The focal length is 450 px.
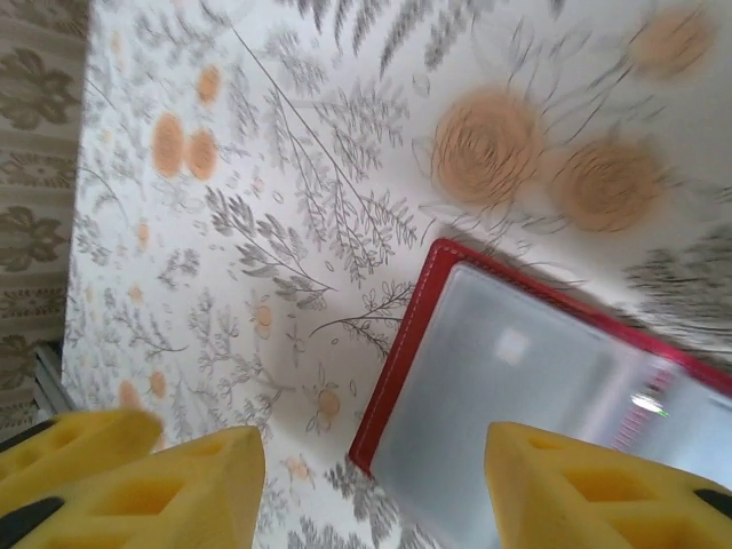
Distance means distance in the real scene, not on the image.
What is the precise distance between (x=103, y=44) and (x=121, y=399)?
0.275 metres

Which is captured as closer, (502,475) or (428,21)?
(502,475)

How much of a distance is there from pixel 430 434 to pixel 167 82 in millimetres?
259

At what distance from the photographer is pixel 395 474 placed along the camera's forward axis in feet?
0.612

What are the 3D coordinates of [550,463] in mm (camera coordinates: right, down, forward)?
(29, 30, 71)

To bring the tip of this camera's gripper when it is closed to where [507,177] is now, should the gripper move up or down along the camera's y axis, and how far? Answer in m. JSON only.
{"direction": "up", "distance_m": 0.068}

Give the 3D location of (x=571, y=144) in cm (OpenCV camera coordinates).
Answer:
(6.2, -4.0, 13.5)

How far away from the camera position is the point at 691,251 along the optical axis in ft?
0.389

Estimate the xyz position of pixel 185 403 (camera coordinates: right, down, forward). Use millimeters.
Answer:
(-120, 85, 291)

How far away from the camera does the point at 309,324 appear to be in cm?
21.3

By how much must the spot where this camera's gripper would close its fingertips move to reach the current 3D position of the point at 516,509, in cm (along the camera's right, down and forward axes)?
(2.4, 0.5, -1.7)

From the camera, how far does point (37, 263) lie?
455 mm

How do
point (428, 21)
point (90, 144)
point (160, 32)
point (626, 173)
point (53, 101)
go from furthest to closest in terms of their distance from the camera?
point (53, 101) → point (90, 144) → point (160, 32) → point (428, 21) → point (626, 173)

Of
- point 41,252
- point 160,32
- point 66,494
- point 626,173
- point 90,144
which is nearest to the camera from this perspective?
point 66,494

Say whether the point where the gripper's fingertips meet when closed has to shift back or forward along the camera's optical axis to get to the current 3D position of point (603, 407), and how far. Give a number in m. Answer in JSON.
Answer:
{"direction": "forward", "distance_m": 0.041}

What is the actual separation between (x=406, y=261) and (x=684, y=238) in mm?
91

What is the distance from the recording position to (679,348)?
12.2 cm

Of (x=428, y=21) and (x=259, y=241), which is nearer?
(x=428, y=21)

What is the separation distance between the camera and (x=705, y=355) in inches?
4.66

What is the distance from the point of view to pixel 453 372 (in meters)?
0.166

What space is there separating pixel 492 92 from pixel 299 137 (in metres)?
0.095

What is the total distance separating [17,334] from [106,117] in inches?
11.18

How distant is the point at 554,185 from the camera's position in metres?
0.139

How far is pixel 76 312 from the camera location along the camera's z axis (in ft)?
1.328

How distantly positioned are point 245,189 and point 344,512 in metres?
0.168

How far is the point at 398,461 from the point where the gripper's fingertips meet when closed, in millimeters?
102

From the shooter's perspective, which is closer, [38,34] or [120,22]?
[120,22]
